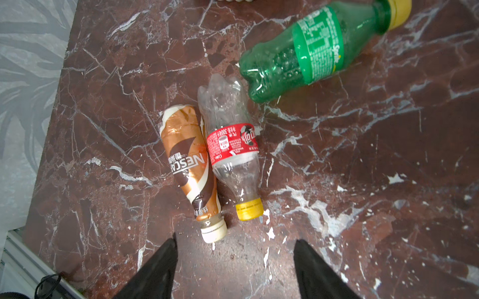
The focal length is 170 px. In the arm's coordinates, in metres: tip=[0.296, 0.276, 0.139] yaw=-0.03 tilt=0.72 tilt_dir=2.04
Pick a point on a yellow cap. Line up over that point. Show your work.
Yellow cap: at (250, 210)
Where the gripper would land: (271, 208)
Offset right in the picture ~ -0.014 m
Offset up in the picture ~ 0.005 m
Picture right, in the arm's axes = (cos(yaw), sin(yaw)) = (cos(-0.03), sin(-0.03)) = (1.000, -0.030)
Picture up, in the arm's axes = (-sin(yaw), cos(yaw)) = (0.030, 1.000)
Move = offset right * picture right + offset up * picture up = -0.014 * (1.000, -0.030) + 0.005 * (0.030, 1.000) = (-0.014, 0.005) m
Goal = tip + move = (0.296, 0.276) + (-0.014, 0.005) = (0.282, 0.281) m
Length of the move = sqrt((-0.014)**2 + 0.005**2) = 0.015 m
Lined up before moving (within 0.02 m)? 0.015 < 0.02, so yes
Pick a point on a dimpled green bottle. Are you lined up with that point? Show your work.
Dimpled green bottle: at (316, 48)
Where the gripper would land: (271, 208)
Offset right in the picture ~ 0.059 m
Offset up in the picture ~ 0.148 m
Picture right, in the arm's axes = (cos(yaw), sin(yaw)) = (cos(-0.03), sin(-0.03)) = (1.000, -0.030)
Picture up, in the arm's axes = (-sin(yaw), cos(yaw)) = (0.030, 1.000)
Move = offset right * picture right + offset up * picture up = 0.059 * (1.000, -0.030) + 0.148 * (0.030, 1.000) = (0.063, 0.146) m
Goal = tip + move = (0.296, 0.276) + (0.063, 0.146) = (0.359, 0.422) m
Length of the move = sqrt(0.063**2 + 0.146**2) = 0.159 m
Lined up (within 0.02 m)? 0.159 >= 0.02, so no
